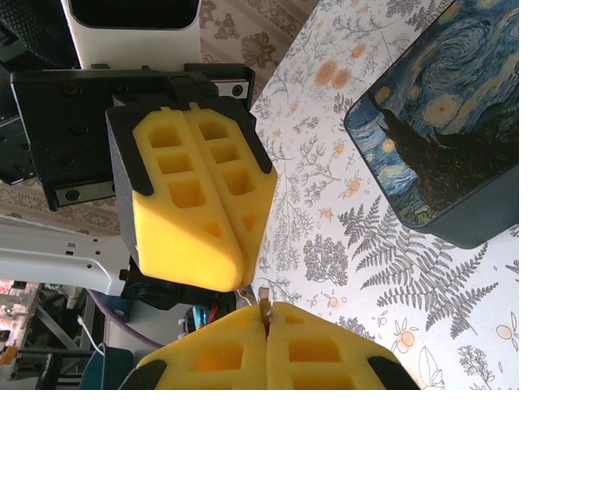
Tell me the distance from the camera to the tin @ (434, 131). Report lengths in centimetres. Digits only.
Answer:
20.6
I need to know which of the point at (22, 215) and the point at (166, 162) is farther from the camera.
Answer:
point at (22, 215)
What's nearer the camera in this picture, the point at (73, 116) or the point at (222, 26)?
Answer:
point at (73, 116)
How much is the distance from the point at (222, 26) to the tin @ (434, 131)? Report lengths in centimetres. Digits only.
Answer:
49.8
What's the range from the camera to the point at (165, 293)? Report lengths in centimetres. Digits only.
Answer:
42.0
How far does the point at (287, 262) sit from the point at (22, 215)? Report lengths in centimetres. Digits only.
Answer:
57.4
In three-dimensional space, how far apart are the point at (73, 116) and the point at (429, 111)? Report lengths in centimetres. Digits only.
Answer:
20.6
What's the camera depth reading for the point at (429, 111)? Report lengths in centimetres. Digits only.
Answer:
21.3
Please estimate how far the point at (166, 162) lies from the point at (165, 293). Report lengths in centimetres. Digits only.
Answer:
35.5
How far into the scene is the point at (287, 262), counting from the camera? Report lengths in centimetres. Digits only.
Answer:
39.4
